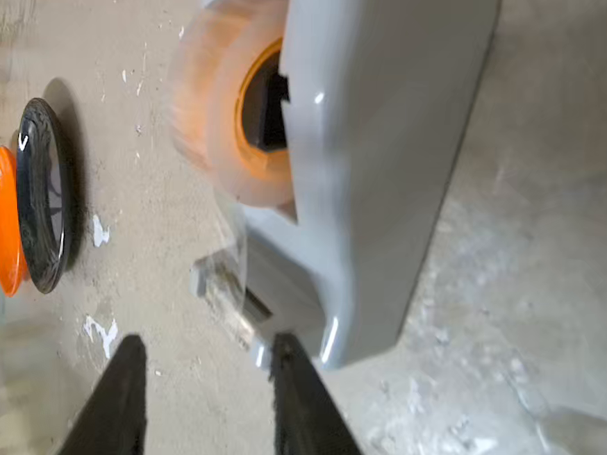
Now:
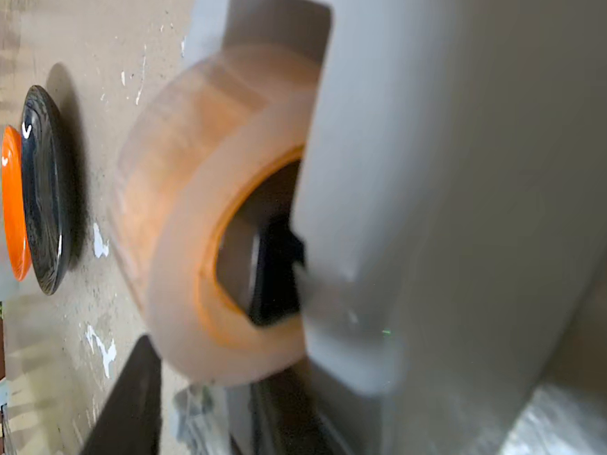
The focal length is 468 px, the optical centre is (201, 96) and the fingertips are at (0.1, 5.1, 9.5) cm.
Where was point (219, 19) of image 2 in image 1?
out of view
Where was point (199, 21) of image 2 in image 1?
out of view
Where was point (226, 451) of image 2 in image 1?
[240, 310]
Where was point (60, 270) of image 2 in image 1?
[59, 266]
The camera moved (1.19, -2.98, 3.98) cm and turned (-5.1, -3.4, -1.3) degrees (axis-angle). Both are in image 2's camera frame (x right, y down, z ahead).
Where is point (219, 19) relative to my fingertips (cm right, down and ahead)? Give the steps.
In image 1: out of view, so can't triangulate
Estimated depth ≈ 7.6 cm
Right of the camera = (x − centre x) × depth / focal length = (219 − 201) × 7.6 / 468 = 0.3 cm
Down from the camera = (y − centre y) × depth / focal length = (19 − 96) × 7.6 / 468 = -1.3 cm
Offset = (right, down, depth) − fingertips = (0.3, -1.3, 7.6) − (0.1, 5.1, 9.5) = (0.2, -6.4, -1.9) cm
Would closing now pinch that exact spot? no
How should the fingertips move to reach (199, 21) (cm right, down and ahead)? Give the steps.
In image 1: out of view, so can't triangulate
Estimated depth ≈ 8.1 cm
Right of the camera = (x − centre x) × depth / focal length = (199 − 201) × 8.1 / 468 = 0.0 cm
Down from the camera = (y − centre y) × depth / focal length = (21 − 96) × 8.1 / 468 = -1.3 cm
Offset = (right, down, depth) − fingertips = (0.0, -1.3, 8.1) − (0.1, 5.1, 9.5) = (-0.1, -6.4, -1.4) cm
Would closing now pinch that exact spot? no
